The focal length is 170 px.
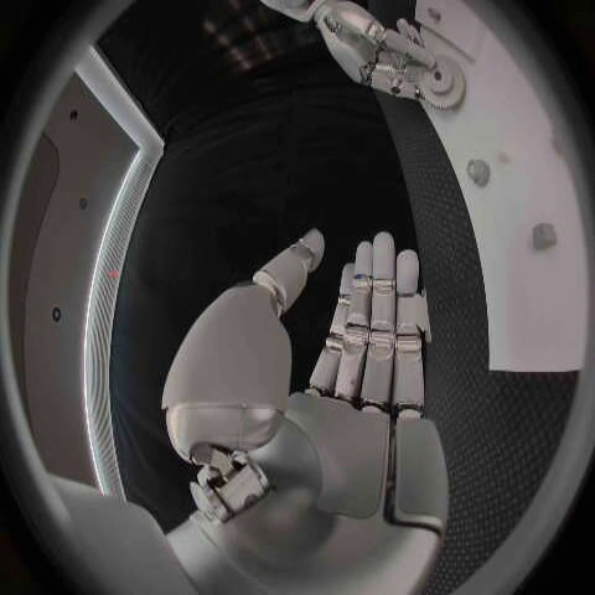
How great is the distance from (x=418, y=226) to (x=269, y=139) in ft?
3.101

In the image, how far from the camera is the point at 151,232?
89.0 cm

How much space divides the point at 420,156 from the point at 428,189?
0.200ft

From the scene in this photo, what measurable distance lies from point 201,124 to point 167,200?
26.97 inches

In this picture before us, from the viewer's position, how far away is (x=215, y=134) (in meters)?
0.968

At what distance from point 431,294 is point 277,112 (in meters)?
1.232

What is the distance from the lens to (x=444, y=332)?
191 mm

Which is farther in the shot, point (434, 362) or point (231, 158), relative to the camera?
point (231, 158)

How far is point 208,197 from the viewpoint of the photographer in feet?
2.716

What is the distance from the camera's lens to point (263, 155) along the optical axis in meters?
0.810

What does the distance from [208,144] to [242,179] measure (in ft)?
1.839

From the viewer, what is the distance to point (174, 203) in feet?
2.922

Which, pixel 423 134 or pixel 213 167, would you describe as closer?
pixel 423 134

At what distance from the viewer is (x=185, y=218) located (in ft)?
2.741

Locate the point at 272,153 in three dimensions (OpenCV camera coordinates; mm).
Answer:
(-154, -641, 799)

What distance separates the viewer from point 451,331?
0.175m

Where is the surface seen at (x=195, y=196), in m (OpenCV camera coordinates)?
(-0.645, -0.503, 0.856)

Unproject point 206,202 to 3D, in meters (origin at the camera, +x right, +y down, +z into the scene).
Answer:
(-0.533, -0.437, 0.823)

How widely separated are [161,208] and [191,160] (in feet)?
1.193

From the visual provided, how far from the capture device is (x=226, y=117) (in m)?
0.990
